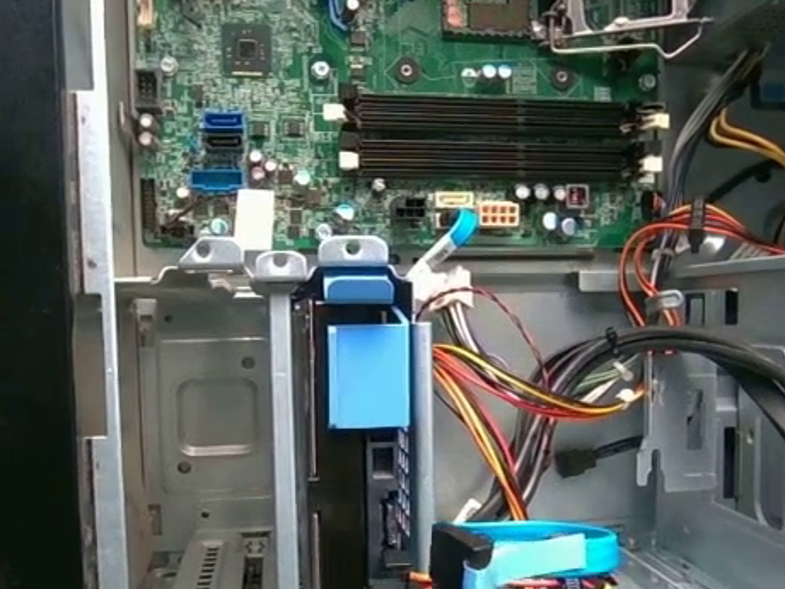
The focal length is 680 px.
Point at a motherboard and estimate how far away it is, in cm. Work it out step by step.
Pixel: (337, 82)
Edge pixels: (133, 90), (656, 90)
Apparent size = 656 - 133 = 523 px
Actual size ≈ 24.2 cm
Distance from the camera = focal length · actual size / apparent size = 680 · 24.2 / 523 = 31.5 cm
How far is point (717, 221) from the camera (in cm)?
29.3
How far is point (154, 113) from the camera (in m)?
0.287
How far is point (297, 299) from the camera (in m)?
0.173
